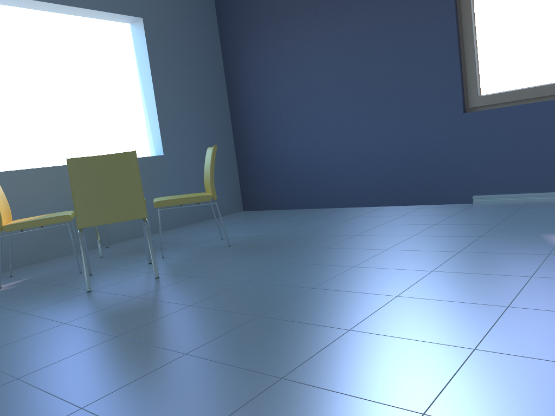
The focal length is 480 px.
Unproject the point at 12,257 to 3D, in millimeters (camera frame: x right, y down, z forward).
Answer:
(-1926, 361, 3496)

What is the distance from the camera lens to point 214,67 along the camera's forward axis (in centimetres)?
511

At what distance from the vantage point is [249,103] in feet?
16.6

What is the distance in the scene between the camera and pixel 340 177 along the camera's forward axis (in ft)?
14.9

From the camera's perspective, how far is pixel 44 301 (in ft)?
7.94

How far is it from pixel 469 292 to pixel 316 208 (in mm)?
3038

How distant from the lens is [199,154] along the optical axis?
491cm

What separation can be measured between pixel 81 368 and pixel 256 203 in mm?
3799

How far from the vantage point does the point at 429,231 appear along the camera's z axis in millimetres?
2933

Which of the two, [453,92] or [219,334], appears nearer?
[219,334]

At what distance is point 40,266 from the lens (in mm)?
3489

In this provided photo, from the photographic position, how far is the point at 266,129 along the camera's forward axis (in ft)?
16.3

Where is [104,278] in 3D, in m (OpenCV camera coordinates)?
(-1.00, 0.41, 2.79)

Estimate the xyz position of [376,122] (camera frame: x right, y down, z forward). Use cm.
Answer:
(87, -75, 420)

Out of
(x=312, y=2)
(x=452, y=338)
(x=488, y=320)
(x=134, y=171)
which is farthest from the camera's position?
(x=312, y=2)

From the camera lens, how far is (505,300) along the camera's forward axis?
5.31 feet

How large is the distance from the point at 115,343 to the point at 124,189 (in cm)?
107

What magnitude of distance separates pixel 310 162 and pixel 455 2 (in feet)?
6.07

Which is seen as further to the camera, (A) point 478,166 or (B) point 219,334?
(A) point 478,166

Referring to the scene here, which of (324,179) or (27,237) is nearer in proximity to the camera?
(27,237)

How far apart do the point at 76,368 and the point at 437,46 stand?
3.43 metres

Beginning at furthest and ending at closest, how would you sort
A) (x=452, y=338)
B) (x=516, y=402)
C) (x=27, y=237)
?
(x=27, y=237) > (x=452, y=338) > (x=516, y=402)

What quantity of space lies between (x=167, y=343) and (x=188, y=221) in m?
3.20
